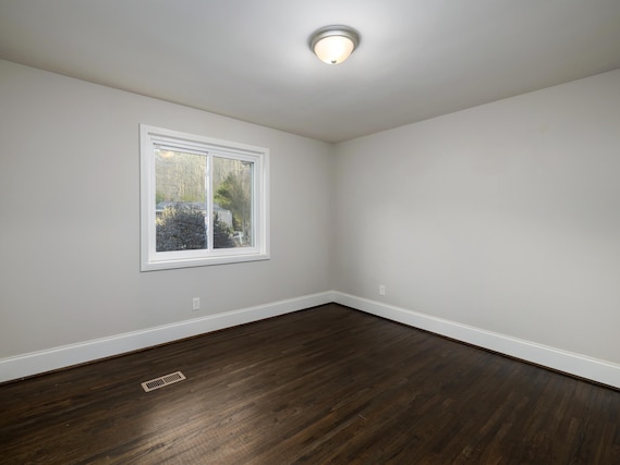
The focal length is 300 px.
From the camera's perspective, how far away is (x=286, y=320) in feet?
13.0

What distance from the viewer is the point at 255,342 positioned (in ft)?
10.6

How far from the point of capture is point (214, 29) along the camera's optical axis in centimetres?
197

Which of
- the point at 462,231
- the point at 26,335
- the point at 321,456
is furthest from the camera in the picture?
the point at 462,231

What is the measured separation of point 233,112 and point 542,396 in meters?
3.87

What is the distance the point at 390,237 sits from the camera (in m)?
4.08

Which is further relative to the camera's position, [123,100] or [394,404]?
[123,100]

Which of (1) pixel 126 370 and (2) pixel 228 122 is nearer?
(1) pixel 126 370

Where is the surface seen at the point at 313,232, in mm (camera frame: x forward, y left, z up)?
(4611, -45, 0)

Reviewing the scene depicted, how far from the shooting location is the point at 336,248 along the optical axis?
4838 mm

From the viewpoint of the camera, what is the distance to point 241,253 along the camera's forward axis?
3.92m

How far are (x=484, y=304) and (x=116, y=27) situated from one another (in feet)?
12.9

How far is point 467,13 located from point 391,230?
8.47ft

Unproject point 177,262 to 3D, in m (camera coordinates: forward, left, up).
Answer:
(3.22, 1.43, -0.33)

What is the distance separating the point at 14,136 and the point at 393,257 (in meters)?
4.01

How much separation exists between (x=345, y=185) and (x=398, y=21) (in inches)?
112

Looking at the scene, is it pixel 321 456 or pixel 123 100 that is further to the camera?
pixel 123 100

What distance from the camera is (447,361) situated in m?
2.90

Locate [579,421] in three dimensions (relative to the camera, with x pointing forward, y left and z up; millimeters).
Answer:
(2045, -1778, -1254)

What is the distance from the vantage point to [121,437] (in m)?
1.80

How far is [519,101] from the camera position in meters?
2.97

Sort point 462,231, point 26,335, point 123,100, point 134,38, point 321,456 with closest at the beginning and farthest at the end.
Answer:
point 321,456
point 134,38
point 26,335
point 123,100
point 462,231

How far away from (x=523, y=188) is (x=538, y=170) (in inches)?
7.8
